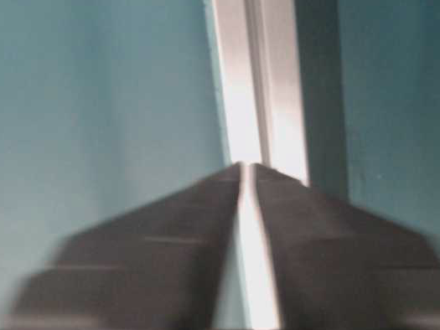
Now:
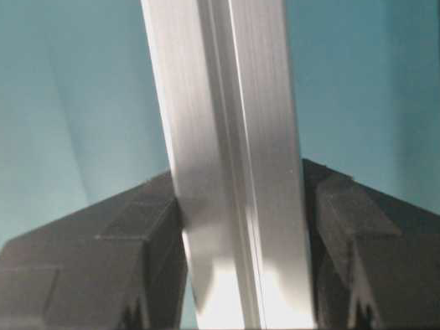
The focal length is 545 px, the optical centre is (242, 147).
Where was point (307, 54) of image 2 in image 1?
[381, 139]
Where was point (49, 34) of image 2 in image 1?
out of view
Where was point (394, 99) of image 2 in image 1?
out of view
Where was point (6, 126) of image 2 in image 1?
out of view
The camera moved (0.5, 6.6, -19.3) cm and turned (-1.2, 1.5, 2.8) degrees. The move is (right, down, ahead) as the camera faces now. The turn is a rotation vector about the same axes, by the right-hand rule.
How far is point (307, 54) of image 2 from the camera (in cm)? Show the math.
Same point in image 1: (381, 139)
Lens distortion: small
With the camera's turn undone = (381, 139) rotated by (1.2, -1.5, -2.8) degrees = (365, 121)
Shift in y = 121 - 54 = 67 px
Pixels from centre = 121 - 147 = -26 px
Depth = (focal length * move down - pixels from centre * move ahead) / shift = (545 * 6.6 - (-26) * (-19.3)) / 67 = (3597 - 501.8) / 67 = 3095.2 / 67 = 46.2 cm
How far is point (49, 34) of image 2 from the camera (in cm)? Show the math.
Same point in image 1: out of view, so can't triangulate
Depth ~ 46.0 cm
